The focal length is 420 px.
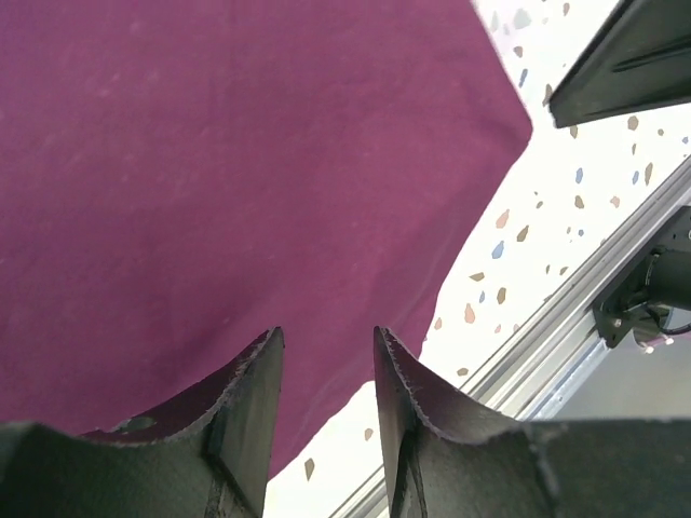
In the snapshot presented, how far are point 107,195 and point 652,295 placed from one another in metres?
0.523

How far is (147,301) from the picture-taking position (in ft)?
0.566

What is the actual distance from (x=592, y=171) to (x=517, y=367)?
20.4 centimetres

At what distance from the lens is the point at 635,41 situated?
200mm

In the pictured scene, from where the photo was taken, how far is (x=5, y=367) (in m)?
0.151

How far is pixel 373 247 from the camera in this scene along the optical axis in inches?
9.24

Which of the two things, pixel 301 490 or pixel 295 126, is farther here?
pixel 301 490

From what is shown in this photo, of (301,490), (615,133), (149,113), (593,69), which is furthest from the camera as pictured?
(615,133)

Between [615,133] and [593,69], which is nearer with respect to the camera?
[593,69]

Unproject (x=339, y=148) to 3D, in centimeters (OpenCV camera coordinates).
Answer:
(-0.6, -5.7, 20.9)

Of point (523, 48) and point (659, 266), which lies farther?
point (659, 266)

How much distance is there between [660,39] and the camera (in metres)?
0.197

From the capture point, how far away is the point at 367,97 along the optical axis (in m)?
0.210

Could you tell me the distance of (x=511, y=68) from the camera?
32.8cm

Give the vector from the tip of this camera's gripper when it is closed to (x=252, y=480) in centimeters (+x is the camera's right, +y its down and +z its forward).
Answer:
(-1.4, 2.4, -5.5)

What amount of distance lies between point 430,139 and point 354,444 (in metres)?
0.227

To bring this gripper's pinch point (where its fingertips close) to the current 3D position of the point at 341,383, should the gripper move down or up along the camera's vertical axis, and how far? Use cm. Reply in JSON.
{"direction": "down", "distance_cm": 5.3}

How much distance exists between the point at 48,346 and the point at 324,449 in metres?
0.205

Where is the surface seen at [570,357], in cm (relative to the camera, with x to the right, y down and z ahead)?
(23.2, 10.1, 44.4)

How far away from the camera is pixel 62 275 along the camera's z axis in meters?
0.154

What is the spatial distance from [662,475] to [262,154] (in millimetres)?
178

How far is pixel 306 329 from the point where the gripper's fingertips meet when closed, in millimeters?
78

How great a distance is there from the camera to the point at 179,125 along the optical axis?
16.2 cm

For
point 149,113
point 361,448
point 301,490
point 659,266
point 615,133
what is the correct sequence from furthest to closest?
point 659,266 > point 615,133 > point 361,448 > point 301,490 > point 149,113

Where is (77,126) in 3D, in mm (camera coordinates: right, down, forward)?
(-96, -47, 145)

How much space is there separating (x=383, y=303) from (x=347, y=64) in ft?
0.440

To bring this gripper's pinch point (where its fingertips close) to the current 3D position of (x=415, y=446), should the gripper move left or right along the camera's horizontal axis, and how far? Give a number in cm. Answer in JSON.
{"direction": "right", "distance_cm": 1.8}
